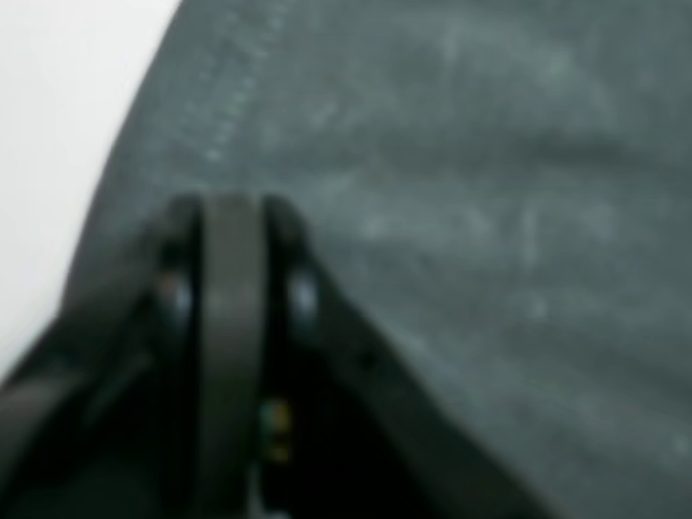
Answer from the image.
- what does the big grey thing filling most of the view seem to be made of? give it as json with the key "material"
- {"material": "fabric"}
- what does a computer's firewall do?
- filters network traffic to block unwanted connections
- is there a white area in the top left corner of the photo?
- yes, the top left corner is white.
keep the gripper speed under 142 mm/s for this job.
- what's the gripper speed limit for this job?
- 142 mm/s
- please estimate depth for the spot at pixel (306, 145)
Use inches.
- 4.7 inches
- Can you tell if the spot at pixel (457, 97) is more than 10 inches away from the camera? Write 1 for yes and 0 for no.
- 0
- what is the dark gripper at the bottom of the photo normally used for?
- gripping and picking things up
